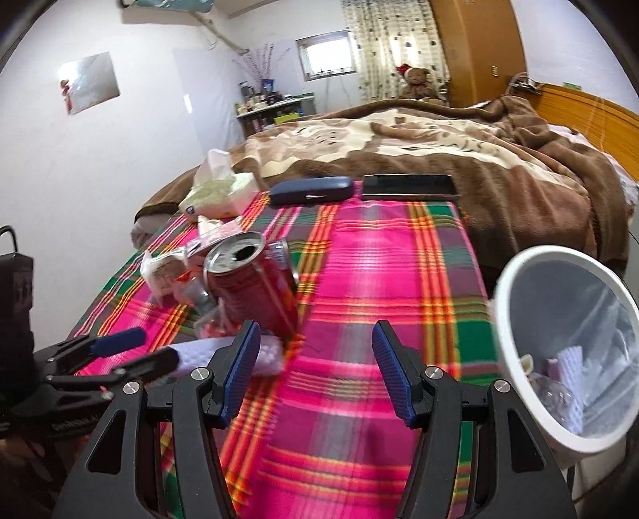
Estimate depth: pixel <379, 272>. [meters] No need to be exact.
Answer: Pixel <379, 272> sits 0.24 meters from the camera.
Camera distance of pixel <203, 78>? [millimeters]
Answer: The estimated depth of pixel <203, 78> from the camera is 1546 millimeters.
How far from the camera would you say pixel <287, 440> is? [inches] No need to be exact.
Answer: Measured from the camera, pixel <287, 440> is 5 inches away.
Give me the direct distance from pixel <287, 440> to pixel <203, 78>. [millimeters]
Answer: In the real scene, pixel <287, 440> and pixel <203, 78> are separated by 2452 millimeters, point to point.
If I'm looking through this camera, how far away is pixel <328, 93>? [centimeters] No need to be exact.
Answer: The estimated depth of pixel <328, 93> from the camera is 215 centimeters.
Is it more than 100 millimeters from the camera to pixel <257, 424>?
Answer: yes
